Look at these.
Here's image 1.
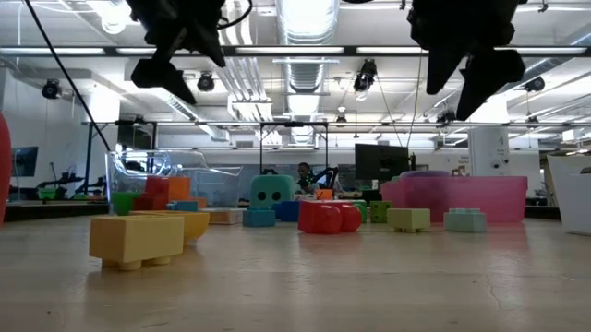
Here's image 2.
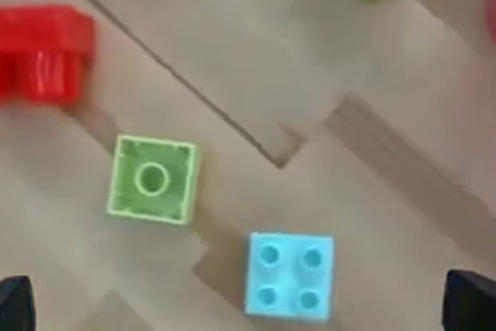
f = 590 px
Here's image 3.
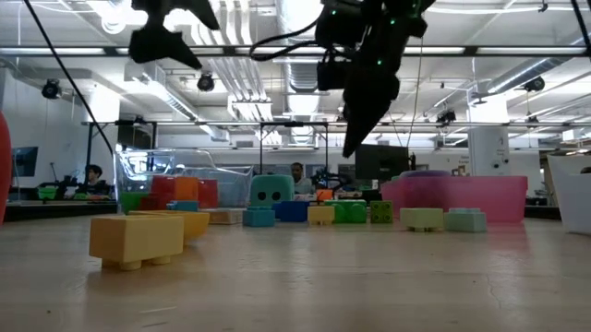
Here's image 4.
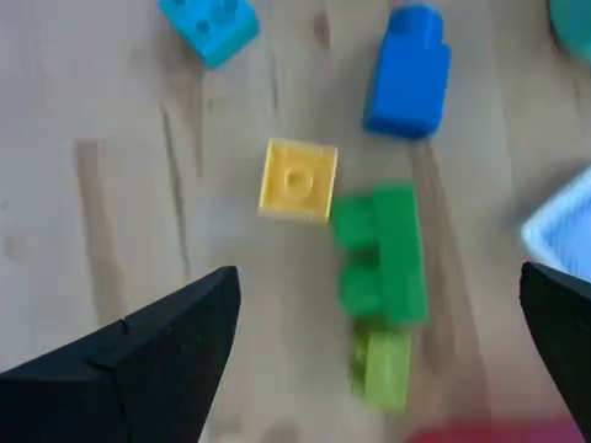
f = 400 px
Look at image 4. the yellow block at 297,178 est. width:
3.3 cm.
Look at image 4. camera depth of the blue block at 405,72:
17.8 cm.
